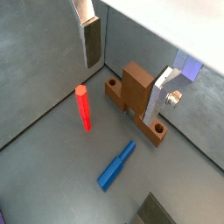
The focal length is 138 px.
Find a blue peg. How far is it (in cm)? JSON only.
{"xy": [116, 166], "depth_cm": 27.3}
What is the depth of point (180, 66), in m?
0.094
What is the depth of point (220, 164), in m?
0.283
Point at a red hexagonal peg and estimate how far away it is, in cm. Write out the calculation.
Position in the image: (83, 107)
Opposite edges: (80, 85), (87, 130)
Span in pixels = √((87 − 80)² + (130 − 85)²) = 46 px
Actual span ≈ 9.6 cm
Distance from the camera = focal length × actual span / span in pixels = 138 × 9.6 / 46 = 28.8 cm
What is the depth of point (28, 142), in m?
0.319
